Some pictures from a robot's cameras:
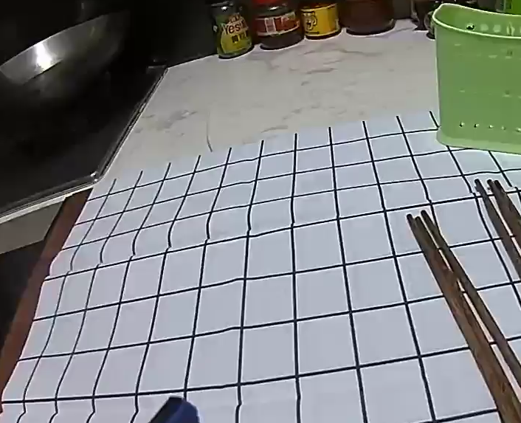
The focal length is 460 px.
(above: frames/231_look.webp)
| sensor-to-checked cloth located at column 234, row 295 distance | 35.3 centimetres. |
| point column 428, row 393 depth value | 24.3 centimetres. |
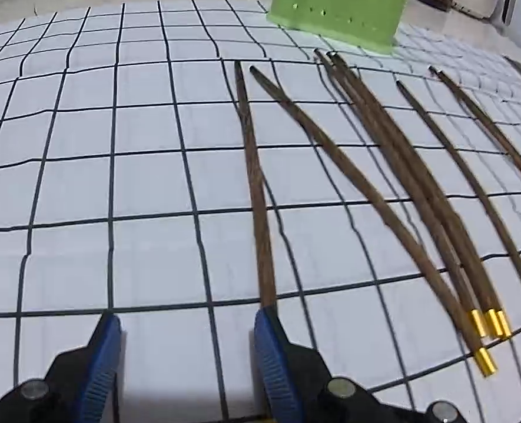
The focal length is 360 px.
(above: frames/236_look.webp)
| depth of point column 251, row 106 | 23.7 centimetres. |
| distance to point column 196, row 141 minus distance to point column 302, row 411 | 13.0 centimetres. |
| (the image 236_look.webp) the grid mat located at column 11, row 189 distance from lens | 15.8 centimetres. |
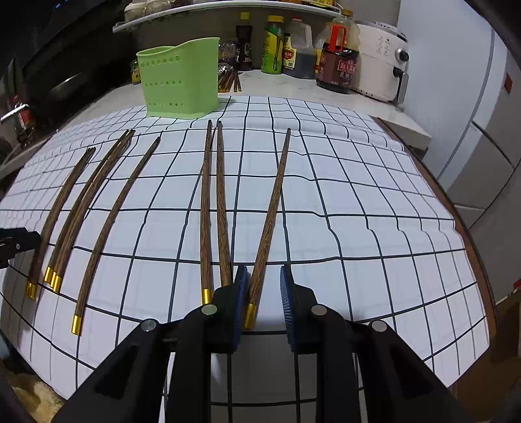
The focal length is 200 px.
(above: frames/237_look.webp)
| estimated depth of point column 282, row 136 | 25.0 centimetres. |
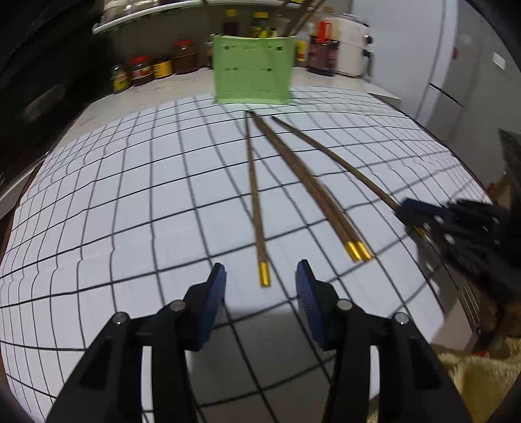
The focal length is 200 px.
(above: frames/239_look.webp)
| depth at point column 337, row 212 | 16.2 centimetres. |
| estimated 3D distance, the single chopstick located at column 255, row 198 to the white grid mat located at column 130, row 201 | 12.2 centimetres. |
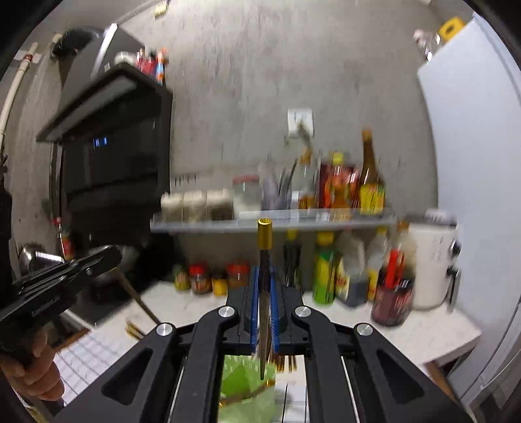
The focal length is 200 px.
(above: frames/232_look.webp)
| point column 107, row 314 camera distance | 48.4 centimetres. |
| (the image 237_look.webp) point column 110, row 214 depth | 15.1 centimetres. |
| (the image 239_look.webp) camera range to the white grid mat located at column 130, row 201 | 16.5 centimetres. |
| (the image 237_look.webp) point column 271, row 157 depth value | 21.7 centimetres. |
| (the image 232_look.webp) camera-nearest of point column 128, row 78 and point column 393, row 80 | Point column 128, row 78. |
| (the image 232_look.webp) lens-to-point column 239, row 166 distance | 69.1 centimetres. |
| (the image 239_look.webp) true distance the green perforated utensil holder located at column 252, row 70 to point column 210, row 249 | 30.3 centimetres. |
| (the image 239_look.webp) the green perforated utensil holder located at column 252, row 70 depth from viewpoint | 26.9 centimetres. |
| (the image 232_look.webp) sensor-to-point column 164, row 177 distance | 71.0 centimetres. |
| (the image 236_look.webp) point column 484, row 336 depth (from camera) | 15.7 centimetres. |
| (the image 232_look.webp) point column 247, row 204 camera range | 61.4 centimetres. |
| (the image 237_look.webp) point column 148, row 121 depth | 28.2 centimetres. |
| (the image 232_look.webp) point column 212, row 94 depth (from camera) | 65.9 centimetres. |
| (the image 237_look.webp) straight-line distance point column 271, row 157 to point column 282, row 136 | 5.6 centimetres. |
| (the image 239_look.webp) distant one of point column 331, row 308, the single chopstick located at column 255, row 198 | The single chopstick located at column 255, row 198. |
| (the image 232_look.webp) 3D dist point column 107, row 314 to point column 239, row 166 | 72.3 centimetres. |
